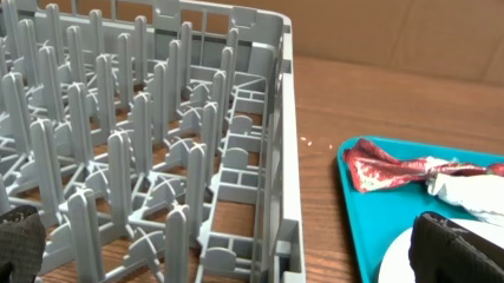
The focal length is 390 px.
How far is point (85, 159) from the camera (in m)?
0.322
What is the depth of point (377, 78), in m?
0.575
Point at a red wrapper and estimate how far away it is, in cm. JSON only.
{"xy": [381, 172], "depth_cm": 35.7}
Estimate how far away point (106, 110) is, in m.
0.343
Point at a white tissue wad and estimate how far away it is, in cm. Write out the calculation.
Pixel: (499, 198)
Opposite edges: (479, 219), (491, 175)
Size in pixels = sqrt((491 - 479)**2 + (219 - 175)**2) = 46 px
Actual size ~ 3.9 cm
Distance from the camera = focal length * actual size / size in pixels = 390 * 3.9 / 46 = 33.1 cm
